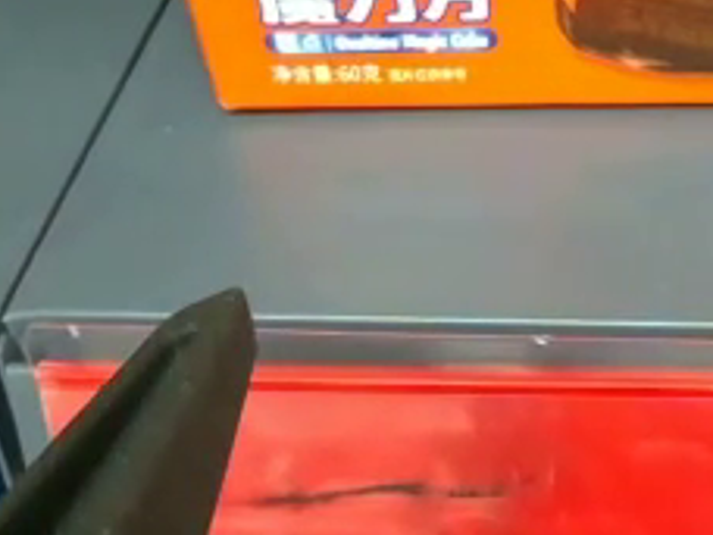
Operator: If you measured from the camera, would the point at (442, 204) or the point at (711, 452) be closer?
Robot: The point at (711, 452)
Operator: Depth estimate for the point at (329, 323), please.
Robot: 199 mm
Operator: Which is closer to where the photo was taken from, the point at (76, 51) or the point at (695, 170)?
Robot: The point at (695, 170)
